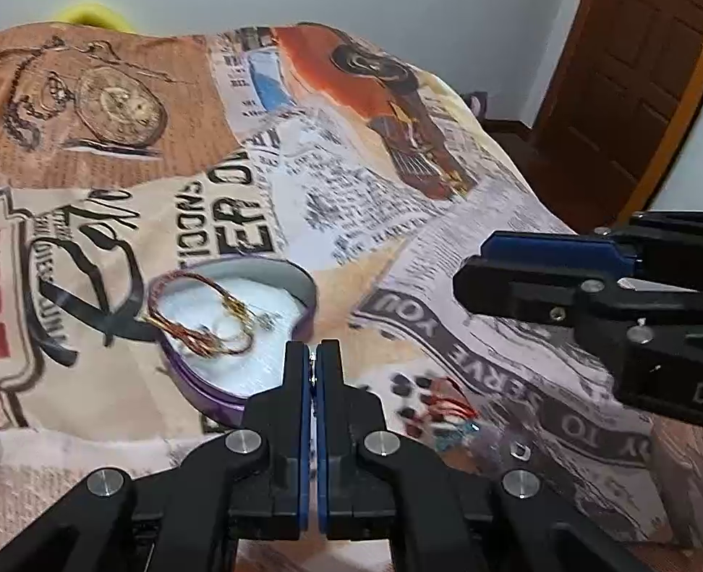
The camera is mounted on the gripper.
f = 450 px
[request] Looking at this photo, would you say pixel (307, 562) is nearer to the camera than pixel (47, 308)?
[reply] Yes
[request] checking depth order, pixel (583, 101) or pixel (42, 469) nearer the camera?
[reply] Pixel (42, 469)
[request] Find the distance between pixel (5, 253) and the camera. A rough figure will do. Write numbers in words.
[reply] Twenty-three centimetres
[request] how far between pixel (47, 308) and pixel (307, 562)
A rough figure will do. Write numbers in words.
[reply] Twenty-one centimetres
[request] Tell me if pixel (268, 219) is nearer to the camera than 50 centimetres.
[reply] Yes
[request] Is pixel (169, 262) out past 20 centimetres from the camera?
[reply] Yes
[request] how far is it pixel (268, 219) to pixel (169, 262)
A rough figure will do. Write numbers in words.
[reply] Nine centimetres
